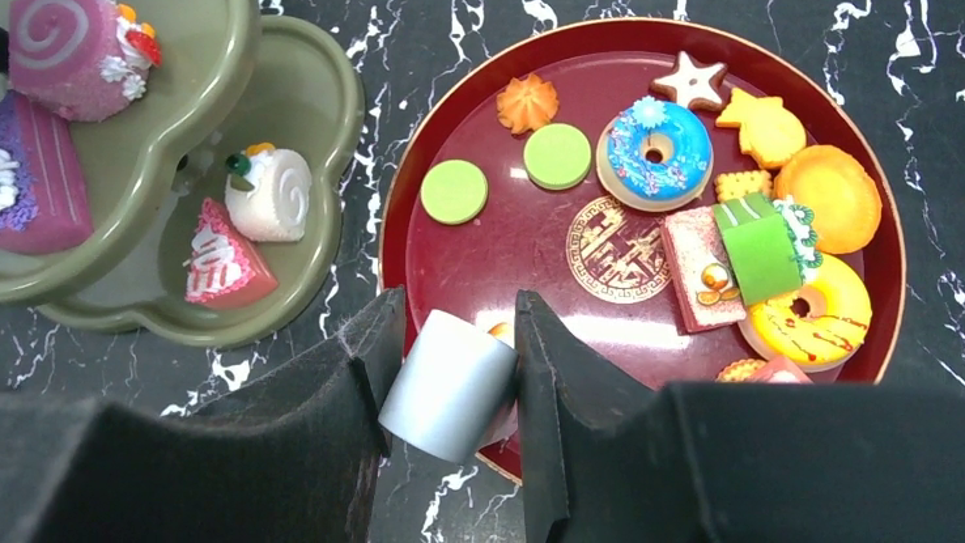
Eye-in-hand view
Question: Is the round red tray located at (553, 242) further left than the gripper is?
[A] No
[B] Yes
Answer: A

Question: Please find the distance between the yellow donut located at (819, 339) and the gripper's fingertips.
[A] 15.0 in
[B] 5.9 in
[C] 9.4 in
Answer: C

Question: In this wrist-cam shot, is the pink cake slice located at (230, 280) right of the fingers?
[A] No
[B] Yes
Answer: A

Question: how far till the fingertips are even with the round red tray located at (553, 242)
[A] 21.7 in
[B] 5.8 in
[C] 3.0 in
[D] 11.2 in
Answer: B

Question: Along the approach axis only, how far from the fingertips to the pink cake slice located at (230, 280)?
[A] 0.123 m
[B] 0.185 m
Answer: A

